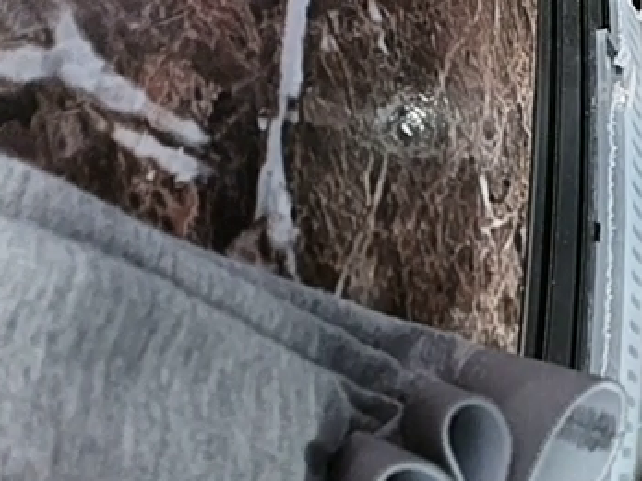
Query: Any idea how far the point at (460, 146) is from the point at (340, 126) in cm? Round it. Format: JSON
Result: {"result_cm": 4}
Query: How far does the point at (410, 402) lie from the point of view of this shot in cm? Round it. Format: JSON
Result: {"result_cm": 9}
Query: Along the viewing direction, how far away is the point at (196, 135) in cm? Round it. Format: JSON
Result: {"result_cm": 9}
